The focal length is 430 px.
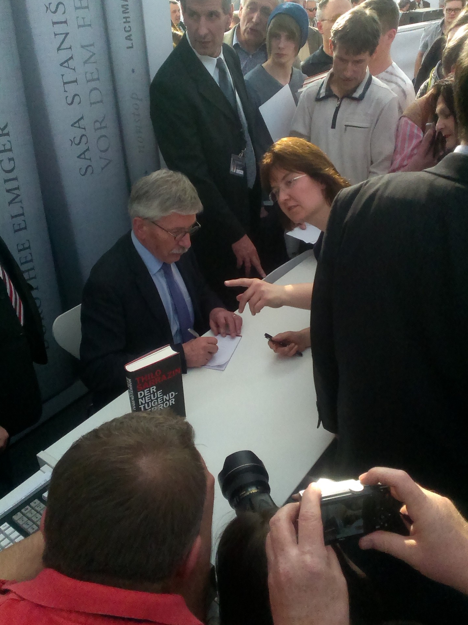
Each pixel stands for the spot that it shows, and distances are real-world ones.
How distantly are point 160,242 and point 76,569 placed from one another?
1.27 m

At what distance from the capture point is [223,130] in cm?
220

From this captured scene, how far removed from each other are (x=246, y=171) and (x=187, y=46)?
0.67m

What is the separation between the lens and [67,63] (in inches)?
72.6

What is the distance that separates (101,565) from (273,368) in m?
1.02

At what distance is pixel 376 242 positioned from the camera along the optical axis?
78 cm

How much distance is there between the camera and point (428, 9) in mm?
7536

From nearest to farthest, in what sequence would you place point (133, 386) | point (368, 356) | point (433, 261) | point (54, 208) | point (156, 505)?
point (156, 505) → point (433, 261) → point (368, 356) → point (133, 386) → point (54, 208)

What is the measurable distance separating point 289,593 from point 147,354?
70cm

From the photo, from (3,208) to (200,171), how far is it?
0.91m

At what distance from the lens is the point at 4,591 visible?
2.01 ft

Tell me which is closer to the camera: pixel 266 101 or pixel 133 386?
pixel 133 386

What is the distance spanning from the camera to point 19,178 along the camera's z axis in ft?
6.07

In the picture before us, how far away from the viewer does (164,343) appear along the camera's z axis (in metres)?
1.76

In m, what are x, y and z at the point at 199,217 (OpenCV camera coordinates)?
(-0.18, -0.50, 2.28)

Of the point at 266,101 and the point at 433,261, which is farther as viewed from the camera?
the point at 266,101

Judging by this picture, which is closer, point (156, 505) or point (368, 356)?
point (156, 505)

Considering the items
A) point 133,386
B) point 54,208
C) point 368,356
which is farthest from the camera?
point 54,208

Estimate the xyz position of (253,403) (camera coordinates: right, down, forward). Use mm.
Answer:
(62, 287, 1356)

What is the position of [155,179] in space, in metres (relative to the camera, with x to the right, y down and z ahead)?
(-0.30, -0.51, 1.64)

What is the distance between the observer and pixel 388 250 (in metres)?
0.77

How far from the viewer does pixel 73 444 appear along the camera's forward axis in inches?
25.4

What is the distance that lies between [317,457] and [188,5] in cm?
206
